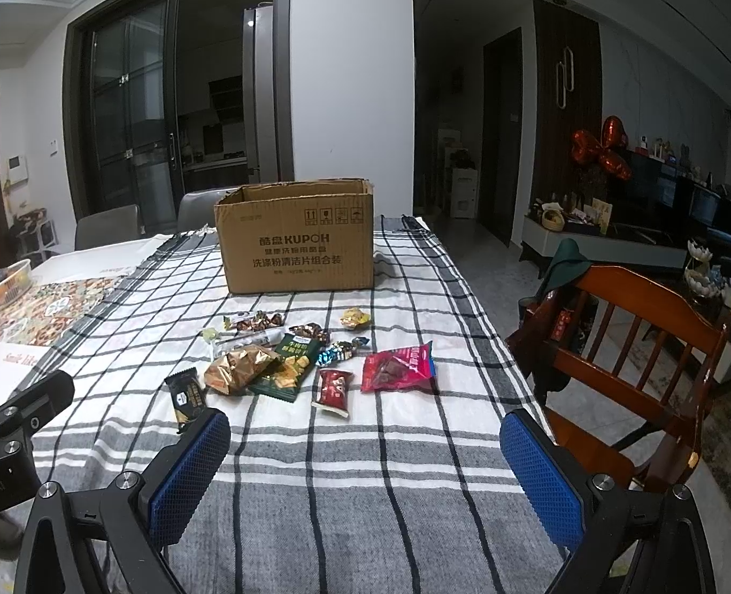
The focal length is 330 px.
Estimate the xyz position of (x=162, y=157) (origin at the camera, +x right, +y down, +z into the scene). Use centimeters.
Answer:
(-117.6, -83.0, 153.6)

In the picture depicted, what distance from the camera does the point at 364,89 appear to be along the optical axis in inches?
53.22

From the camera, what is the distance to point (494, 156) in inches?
119.90

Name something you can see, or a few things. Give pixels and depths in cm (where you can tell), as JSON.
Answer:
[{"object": "wooden chair", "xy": [651, 307]}, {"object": "small red packet", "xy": [333, 391], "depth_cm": 29.8}, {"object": "black bar packet", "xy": [187, 396], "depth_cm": 29.4}, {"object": "pink packet", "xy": [397, 368], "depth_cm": 32.1}]

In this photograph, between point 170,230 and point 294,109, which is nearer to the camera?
point 294,109

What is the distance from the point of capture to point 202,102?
3.034 m

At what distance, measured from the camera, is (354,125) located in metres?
1.442

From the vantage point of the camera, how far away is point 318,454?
0.826 ft

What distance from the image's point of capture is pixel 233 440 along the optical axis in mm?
261

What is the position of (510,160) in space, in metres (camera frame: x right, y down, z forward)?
(1.340, -1.286, 2.671)

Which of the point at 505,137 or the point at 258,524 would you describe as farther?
the point at 505,137

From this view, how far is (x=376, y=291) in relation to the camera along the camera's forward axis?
0.510m

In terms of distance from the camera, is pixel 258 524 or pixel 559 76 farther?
pixel 559 76

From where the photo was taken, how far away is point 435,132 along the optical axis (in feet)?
11.812

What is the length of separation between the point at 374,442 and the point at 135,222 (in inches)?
42.50

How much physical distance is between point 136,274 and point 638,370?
2.140m

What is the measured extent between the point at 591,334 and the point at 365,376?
6.062ft

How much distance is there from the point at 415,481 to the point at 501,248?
114.51 inches
